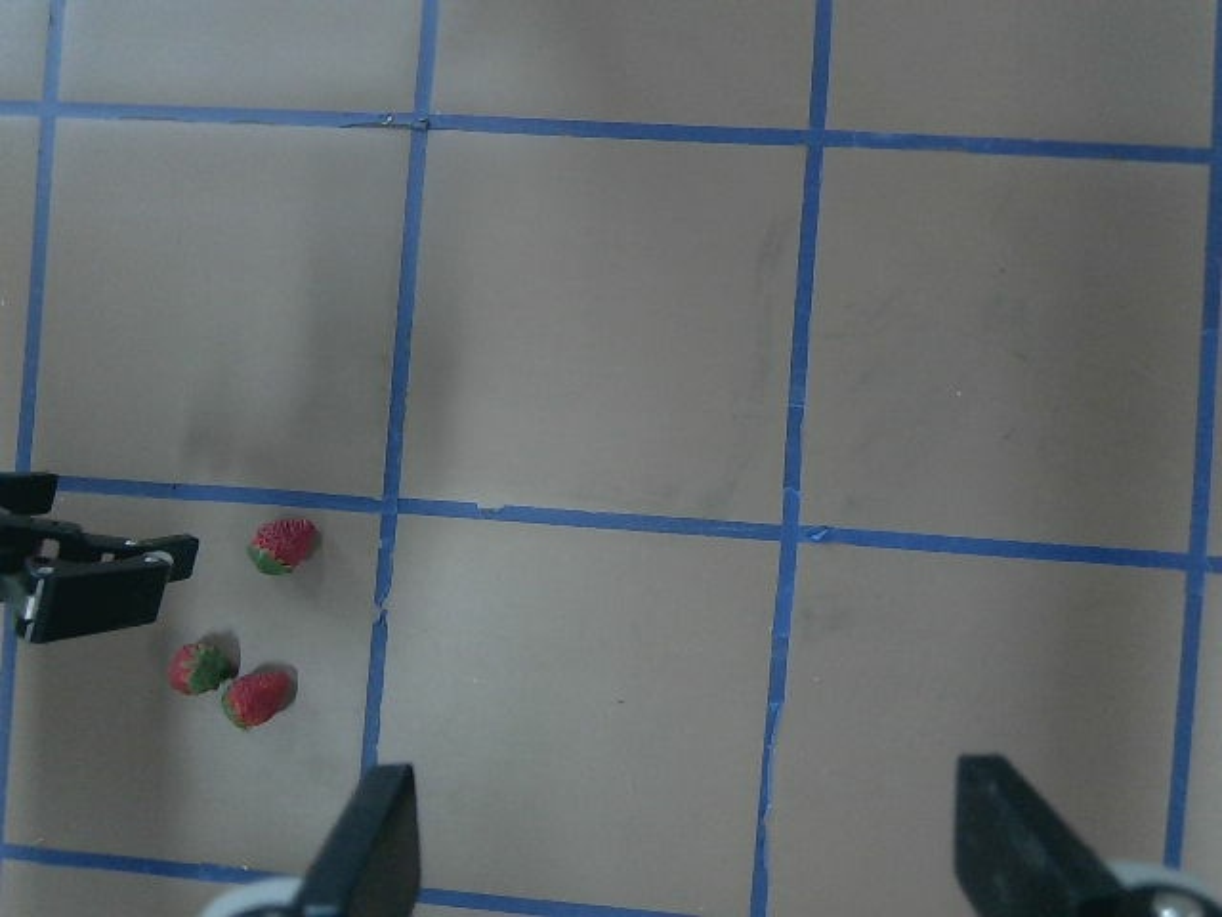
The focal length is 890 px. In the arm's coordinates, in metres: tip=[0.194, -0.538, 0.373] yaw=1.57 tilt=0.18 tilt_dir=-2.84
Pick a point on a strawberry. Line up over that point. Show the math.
Strawberry: pixel (281, 543)
Spot straight below the gripper: (677, 601)
Error right in the picture ≈ -0.231 m
Error up in the picture ≈ 0.041 m
Picture right, in the arm's axes = (cos(yaw), sin(yaw)) = (cos(1.57), sin(1.57)) = (0.001, 1.000)
Picture up, in the arm's axes = (-sin(yaw), cos(yaw)) = (-1.000, 0.001)
Move = error right · picture right + error up · picture up = -0.231 · (0.001, 1.000) + 0.041 · (-1.000, 0.001) = (-0.041, -0.231) m
Target = tip + move = (0.194, -0.538) + (-0.041, -0.231) = (0.153, -0.769) m
Length of the move = √((-0.041)² + (-0.231)²) = 0.235 m
Already lined up (within 0.02 m)? 0.235 ≥ 0.02, so no
